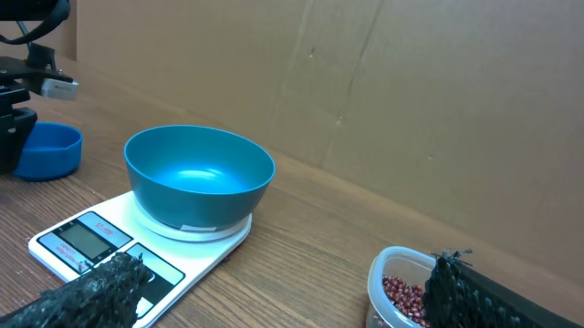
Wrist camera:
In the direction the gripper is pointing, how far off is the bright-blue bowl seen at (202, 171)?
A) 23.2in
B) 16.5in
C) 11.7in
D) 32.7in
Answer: C) 11.7in
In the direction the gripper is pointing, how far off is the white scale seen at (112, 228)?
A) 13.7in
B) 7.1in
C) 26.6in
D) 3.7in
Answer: B) 7.1in
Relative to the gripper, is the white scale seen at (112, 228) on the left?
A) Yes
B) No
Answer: A) Yes
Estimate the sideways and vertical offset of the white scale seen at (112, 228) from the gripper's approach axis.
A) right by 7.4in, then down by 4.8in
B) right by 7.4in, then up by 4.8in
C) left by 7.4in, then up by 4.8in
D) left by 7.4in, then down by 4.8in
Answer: D) left by 7.4in, then down by 4.8in
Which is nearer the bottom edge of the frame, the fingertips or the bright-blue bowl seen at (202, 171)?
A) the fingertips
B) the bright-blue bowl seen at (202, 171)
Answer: A) the fingertips
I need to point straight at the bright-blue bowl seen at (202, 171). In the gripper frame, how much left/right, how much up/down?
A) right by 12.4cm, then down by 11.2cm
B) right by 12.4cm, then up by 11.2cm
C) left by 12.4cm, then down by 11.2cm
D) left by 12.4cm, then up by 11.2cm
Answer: C) left by 12.4cm, then down by 11.2cm
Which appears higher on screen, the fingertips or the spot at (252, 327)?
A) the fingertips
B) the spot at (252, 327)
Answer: A) the fingertips
